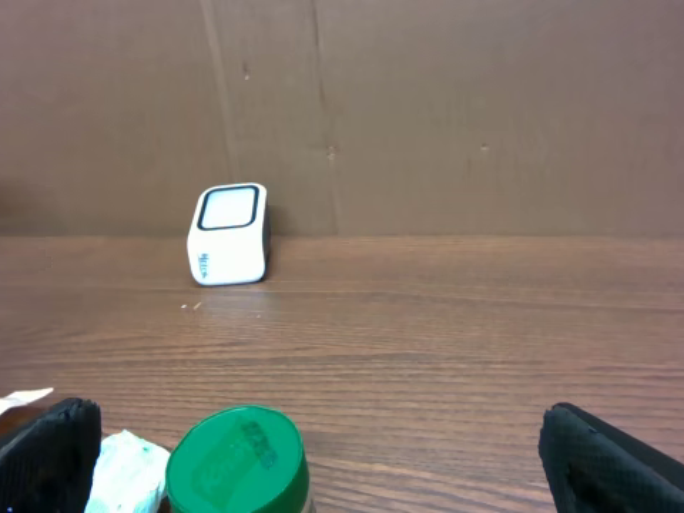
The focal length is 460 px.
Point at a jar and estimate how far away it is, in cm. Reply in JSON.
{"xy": [235, 472], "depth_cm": 21.1}
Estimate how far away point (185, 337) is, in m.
0.464
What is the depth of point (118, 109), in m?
0.669
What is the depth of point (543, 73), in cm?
50.6
